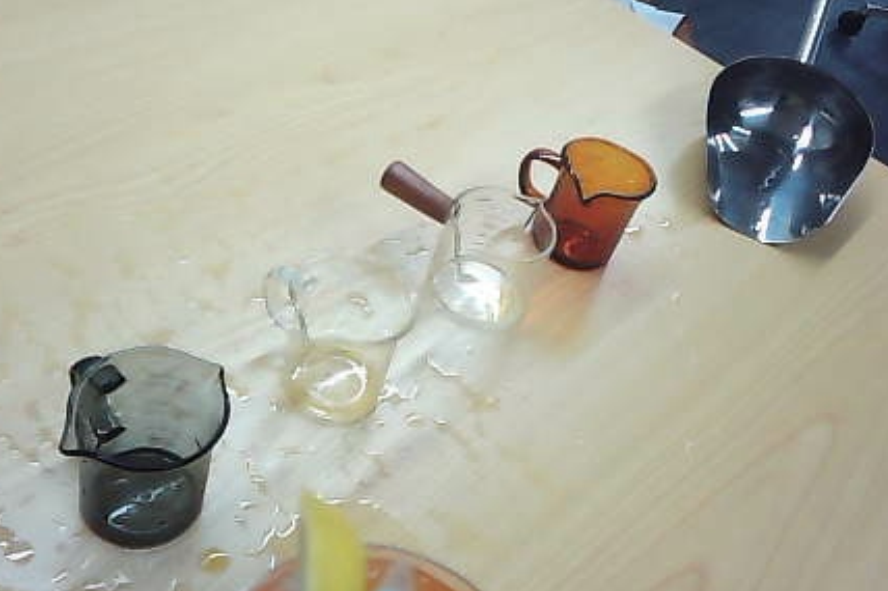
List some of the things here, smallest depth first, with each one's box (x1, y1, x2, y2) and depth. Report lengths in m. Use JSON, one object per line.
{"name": "clear glass pitcher", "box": [60, 346, 230, 547], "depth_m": 0.407}
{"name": "clear glass pitcher", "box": [263, 257, 417, 423], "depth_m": 0.503}
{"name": "amber glass pitcher", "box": [519, 137, 658, 270], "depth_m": 0.548}
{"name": "glass cup with wooden handle", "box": [382, 162, 556, 330], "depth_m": 0.575}

